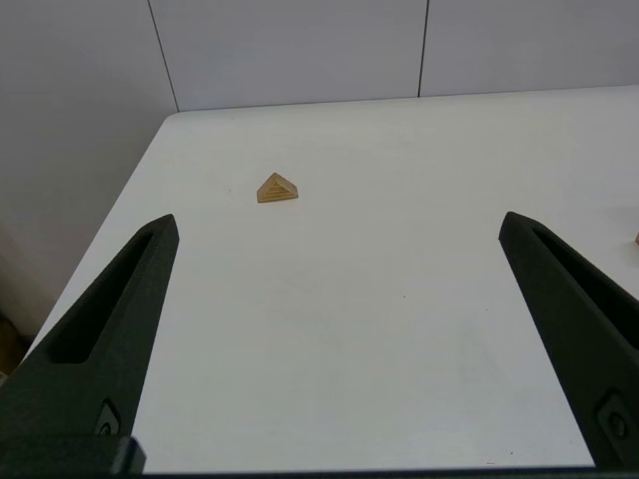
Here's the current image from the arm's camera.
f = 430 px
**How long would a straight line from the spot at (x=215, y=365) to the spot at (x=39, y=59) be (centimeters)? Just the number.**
60.8

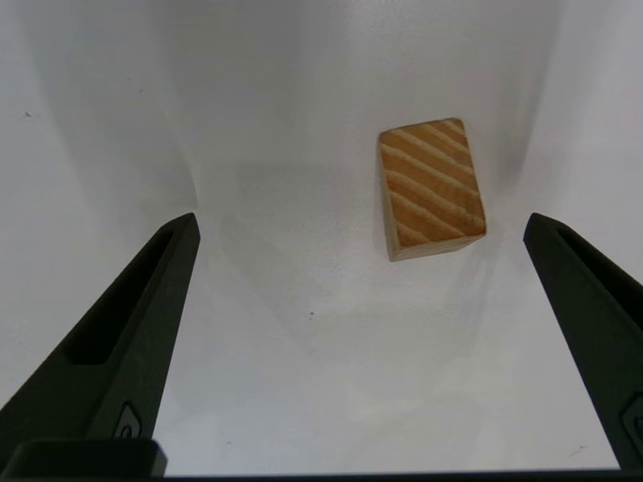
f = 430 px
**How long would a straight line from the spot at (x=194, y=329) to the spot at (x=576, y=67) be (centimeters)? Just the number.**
15.6

